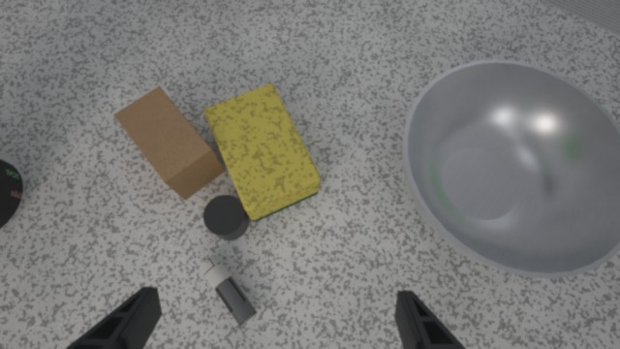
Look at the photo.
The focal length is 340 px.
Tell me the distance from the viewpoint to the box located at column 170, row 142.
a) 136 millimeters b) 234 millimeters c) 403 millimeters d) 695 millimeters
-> b)
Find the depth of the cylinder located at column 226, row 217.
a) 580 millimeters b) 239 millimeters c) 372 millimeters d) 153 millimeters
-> b)
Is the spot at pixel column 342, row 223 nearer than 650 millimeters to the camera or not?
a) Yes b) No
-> a)
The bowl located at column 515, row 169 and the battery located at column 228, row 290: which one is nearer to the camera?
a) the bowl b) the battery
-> b)
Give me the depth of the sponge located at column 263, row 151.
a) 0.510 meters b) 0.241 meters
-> b)
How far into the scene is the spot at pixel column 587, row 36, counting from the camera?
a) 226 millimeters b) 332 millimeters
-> b)
